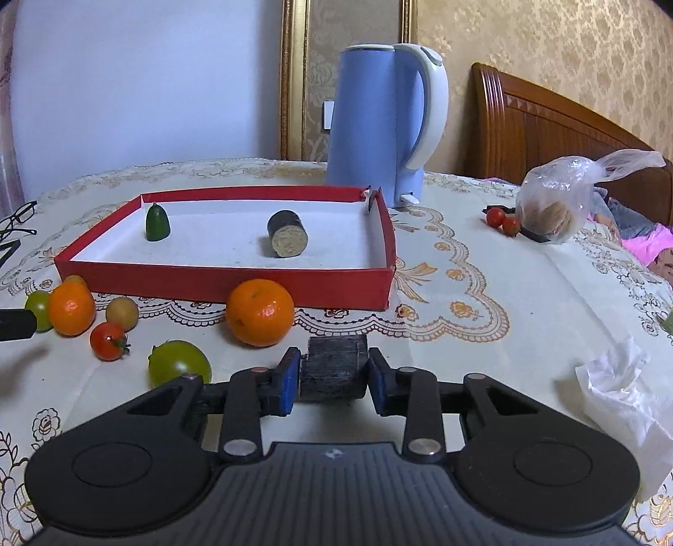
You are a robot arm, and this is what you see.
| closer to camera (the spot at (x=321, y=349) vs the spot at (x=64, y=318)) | spot at (x=321, y=349) |
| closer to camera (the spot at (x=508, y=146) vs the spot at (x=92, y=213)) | spot at (x=92, y=213) |
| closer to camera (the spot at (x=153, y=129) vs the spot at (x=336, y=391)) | spot at (x=336, y=391) |
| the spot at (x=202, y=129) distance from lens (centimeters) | 90 |
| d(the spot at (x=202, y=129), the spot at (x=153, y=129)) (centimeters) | 18 |
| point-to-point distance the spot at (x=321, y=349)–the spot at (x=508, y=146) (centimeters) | 106 |
